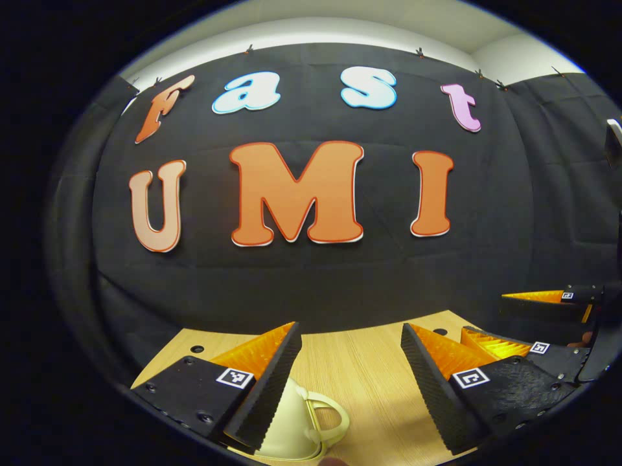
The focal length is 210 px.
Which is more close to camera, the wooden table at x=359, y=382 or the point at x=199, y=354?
That's the wooden table at x=359, y=382.
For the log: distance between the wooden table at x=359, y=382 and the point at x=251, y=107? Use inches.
That's roughly 37.9 inches.
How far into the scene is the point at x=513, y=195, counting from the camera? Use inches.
Approximately 16.8 inches.
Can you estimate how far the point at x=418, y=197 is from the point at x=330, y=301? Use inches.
Around 19.9 inches, point to point.
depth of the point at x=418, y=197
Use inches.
It's about 24.5 inches away.
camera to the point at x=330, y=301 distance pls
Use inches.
Close to 26.3 inches.
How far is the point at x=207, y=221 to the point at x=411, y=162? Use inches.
I'd say 27.3 inches.
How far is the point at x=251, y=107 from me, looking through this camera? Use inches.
I'd say 20.9 inches.
